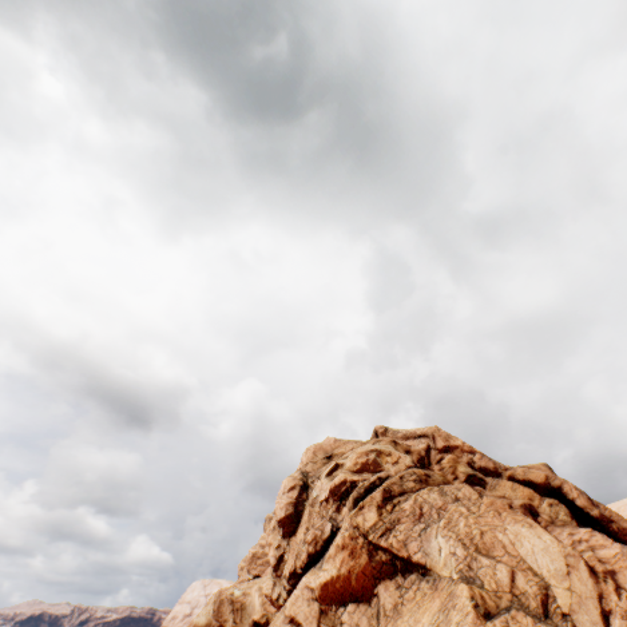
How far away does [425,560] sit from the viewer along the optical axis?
72.5ft

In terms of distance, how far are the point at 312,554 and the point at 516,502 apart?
1554 centimetres

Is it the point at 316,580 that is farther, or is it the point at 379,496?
the point at 379,496

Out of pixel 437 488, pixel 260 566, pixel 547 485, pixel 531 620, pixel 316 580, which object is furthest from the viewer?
pixel 260 566

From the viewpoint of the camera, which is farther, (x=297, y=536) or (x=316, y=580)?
(x=297, y=536)

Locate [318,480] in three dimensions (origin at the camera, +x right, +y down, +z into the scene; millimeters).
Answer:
(437, 12537, 28372)

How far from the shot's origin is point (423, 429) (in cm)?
3449

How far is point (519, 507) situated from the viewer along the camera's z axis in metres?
27.7

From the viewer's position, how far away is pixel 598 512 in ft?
95.2

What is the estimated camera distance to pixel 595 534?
25522mm

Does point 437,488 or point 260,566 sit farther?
point 260,566

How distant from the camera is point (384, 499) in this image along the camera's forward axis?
2575 cm

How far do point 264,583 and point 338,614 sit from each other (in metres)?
14.2

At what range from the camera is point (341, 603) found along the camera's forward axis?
21.8 metres

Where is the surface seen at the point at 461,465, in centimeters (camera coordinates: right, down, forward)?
(1191, 1323, 3184)

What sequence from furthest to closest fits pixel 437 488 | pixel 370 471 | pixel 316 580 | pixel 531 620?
pixel 370 471 > pixel 437 488 > pixel 316 580 > pixel 531 620

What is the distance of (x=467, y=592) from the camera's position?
19374 millimetres

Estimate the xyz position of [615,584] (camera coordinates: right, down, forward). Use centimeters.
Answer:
(1768, 1657, 2160)

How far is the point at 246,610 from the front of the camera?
33.3 m

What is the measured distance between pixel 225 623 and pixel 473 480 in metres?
24.2

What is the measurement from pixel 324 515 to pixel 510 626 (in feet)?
39.6

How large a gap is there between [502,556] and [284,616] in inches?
498

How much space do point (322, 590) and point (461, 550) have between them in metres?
8.17
